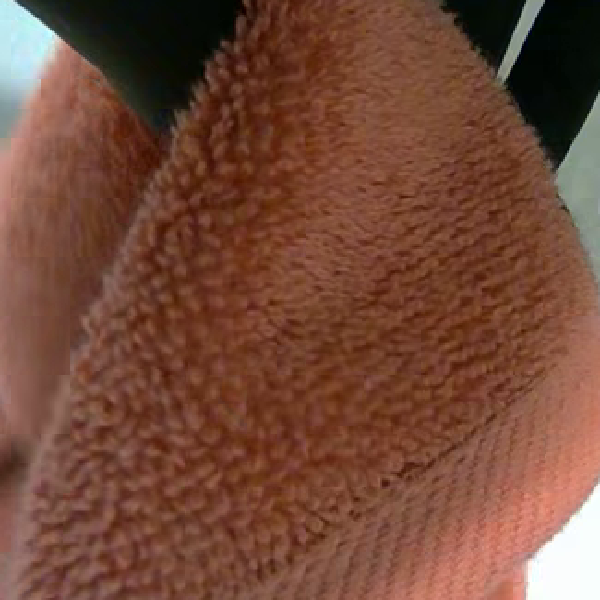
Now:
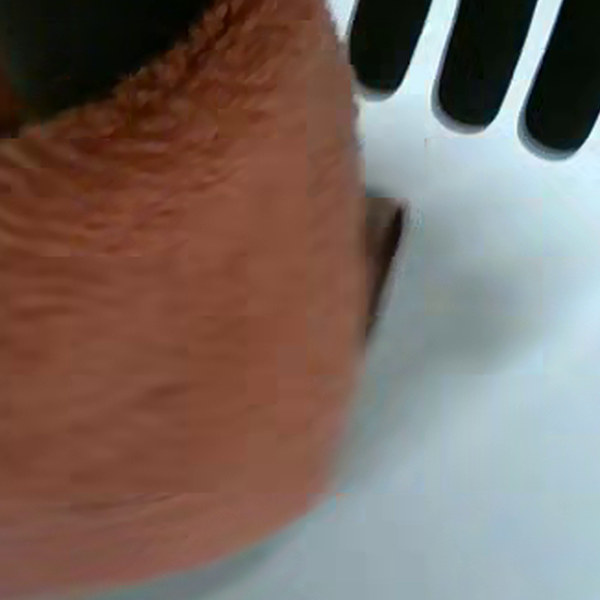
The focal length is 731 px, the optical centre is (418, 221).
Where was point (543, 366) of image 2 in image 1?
out of view
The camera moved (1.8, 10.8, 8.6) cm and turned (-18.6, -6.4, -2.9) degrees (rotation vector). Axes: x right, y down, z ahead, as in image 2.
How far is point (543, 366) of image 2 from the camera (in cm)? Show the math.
Same point in image 1: out of view, so can't triangulate
Depth by eye ≈ 22.6 cm
